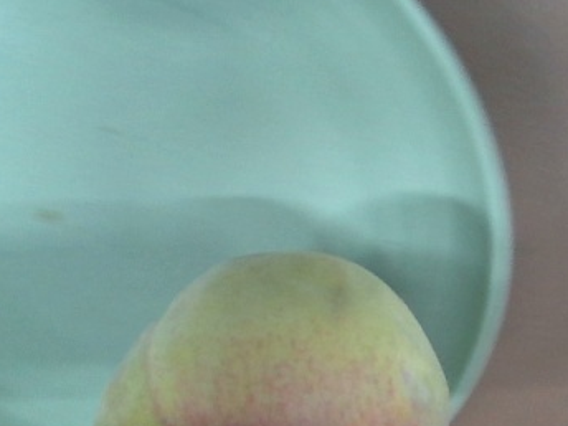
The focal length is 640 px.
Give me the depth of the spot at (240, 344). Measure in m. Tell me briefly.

Estimated at 0.125m.

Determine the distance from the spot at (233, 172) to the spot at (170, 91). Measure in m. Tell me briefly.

roughly 0.028m

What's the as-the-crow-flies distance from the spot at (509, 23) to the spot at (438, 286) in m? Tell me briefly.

My estimate is 0.074m.

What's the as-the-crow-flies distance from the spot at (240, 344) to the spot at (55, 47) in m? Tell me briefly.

roughly 0.099m

